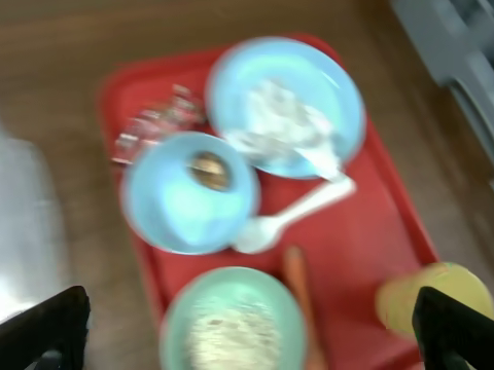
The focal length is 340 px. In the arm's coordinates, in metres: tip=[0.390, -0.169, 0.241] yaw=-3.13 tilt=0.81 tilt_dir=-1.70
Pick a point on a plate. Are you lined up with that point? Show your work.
Plate: at (232, 287)
Spot straight below the gripper: (214, 303)
Gap right in the image ≈ 0.015 m
Gap up in the image ≈ 0.015 m
Image right, in the arm's axes = (cos(yaw), sin(yaw)) = (cos(-3.13), sin(-3.13)) = (-1.000, -0.012)
Image up, in the arm's axes = (-sin(yaw), cos(yaw)) = (0.012, -1.000)
Move = gap right × image right + gap up × image up = 0.015 × (-1.000, -0.012) + 0.015 × (0.012, -1.000) = (-0.015, -0.015) m
Target = tip + move = (0.390, -0.169) + (-0.015, -0.015) = (0.375, -0.184) m
Distance to move = √((-0.015)² + (-0.015)²) = 0.021 m
Lined up (within 0.02 m)? 0.021 ≥ 0.02, so no
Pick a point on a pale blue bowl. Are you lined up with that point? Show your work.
Pale blue bowl: at (188, 217)
Spot straight below the gripper: (214, 303)
Gap right in the image ≈ -0.031 m
Gap up in the image ≈ 0.084 m
Image right, in the arm's axes = (cos(yaw), sin(yaw)) = (cos(-3.13), sin(-3.13)) = (-1.000, -0.012)
Image up, in the arm's axes = (-sin(yaw), cos(yaw)) = (0.012, -1.000)
Move = gap right × image right + gap up × image up = -0.031 × (-1.000, -0.012) + 0.084 × (0.012, -1.000) = (0.032, -0.084) m
Target = tip + move = (0.390, -0.169) + (0.032, -0.084) = (0.422, -0.253) m
Distance to move = √(0.032² + (-0.084)²) = 0.090 m
Lined up (within 0.02 m)? 0.090 ≥ 0.02, so no
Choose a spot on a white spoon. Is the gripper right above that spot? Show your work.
White spoon: at (259, 235)
Spot straight below the gripper: (214, 303)
Gap right in the image ≈ 0.043 m
Gap up in the image ≈ 0.067 m
Image right, in the arm's axes = (cos(yaw), sin(yaw)) = (cos(-3.13), sin(-3.13)) = (-1.000, -0.012)
Image up, in the arm's axes = (-sin(yaw), cos(yaw)) = (0.012, -1.000)
Move = gap right × image right + gap up × image up = 0.043 × (-1.000, -0.012) + 0.067 × (0.012, -1.000) = (-0.042, -0.068) m
Target = tip + move = (0.390, -0.169) + (-0.042, -0.068) = (0.348, -0.237) m
Distance to move = √((-0.042)² + (-0.068)²) = 0.080 m
Lined up (within 0.02 m)? 0.080 ≥ 0.02, so no
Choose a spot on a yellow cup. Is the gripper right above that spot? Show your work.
Yellow cup: at (450, 278)
Spot straight below the gripper: (214, 303)
Gap right in the image ≈ 0.198 m
Gap up in the image ≈ 0.023 m
Image right, in the arm's axes = (cos(yaw), sin(yaw)) = (cos(-3.13), sin(-3.13)) = (-1.000, -0.012)
Image up, in the arm's axes = (-sin(yaw), cos(yaw)) = (0.012, -1.000)
Move = gap right × image right + gap up × image up = 0.198 × (-1.000, -0.012) + 0.023 × (0.012, -1.000) = (-0.198, -0.025) m
Target = tip + move = (0.390, -0.169) + (-0.198, -0.025) = (0.192, -0.194) m
Distance to move = √((-0.198)² + (-0.025)²) = 0.200 m
Lined up (within 0.02 m)? 0.200 ≥ 0.02, so no
